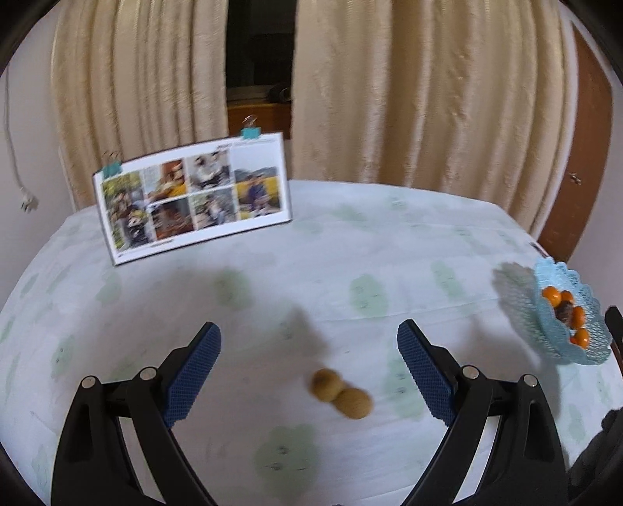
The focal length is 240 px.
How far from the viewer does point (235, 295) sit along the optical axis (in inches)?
10.04

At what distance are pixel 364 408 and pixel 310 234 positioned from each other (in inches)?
10.06

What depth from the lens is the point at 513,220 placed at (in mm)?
470

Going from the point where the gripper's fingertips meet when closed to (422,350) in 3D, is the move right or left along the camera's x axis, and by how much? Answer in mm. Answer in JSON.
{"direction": "right", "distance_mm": 46}

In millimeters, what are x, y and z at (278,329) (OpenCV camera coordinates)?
(-30, 70, 225)

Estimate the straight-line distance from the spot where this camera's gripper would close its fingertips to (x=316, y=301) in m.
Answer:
0.12

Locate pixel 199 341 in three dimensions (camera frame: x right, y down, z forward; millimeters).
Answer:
(-46, 36, 89)

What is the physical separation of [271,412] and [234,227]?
0.26m

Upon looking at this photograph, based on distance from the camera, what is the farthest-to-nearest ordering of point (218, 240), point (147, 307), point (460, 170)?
point (460, 170) > point (218, 240) > point (147, 307)

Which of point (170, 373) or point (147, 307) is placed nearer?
point (170, 373)

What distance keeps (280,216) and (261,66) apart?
2.095ft

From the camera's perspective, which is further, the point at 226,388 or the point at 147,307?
the point at 147,307

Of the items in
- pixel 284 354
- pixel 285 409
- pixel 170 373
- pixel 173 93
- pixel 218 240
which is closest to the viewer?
pixel 170 373

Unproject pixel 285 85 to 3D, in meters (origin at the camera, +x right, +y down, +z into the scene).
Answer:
(-0.066, -0.487, 0.554)

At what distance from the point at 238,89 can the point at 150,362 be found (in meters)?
0.81

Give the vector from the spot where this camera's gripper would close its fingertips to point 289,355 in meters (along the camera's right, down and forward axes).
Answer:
(-0.018, 0.054, 0.073)

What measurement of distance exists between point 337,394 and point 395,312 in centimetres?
12.0

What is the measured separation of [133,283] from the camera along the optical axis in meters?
0.25

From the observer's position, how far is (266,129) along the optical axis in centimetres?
63.1

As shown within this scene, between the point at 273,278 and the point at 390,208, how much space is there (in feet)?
0.91

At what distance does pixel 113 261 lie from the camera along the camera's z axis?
0.886 feet

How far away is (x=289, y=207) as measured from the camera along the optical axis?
14.66 inches

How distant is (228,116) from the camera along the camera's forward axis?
0.58 metres

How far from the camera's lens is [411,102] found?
498mm

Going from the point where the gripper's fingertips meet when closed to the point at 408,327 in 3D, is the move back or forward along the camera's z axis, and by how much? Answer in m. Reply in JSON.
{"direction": "back", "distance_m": 0.030}

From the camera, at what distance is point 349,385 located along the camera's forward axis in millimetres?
181

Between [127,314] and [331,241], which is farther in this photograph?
[331,241]
